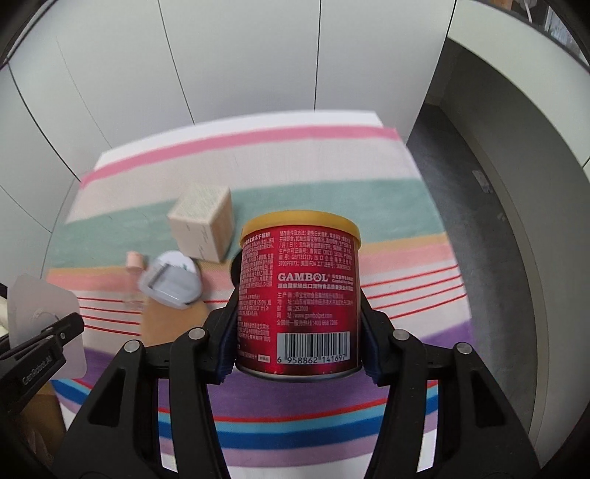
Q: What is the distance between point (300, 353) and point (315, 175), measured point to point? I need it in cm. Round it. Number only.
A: 22
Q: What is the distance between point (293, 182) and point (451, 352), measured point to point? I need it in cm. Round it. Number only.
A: 23
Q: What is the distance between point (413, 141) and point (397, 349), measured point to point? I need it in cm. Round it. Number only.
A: 116
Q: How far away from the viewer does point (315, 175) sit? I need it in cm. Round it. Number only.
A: 26
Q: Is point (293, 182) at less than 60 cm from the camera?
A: Yes.
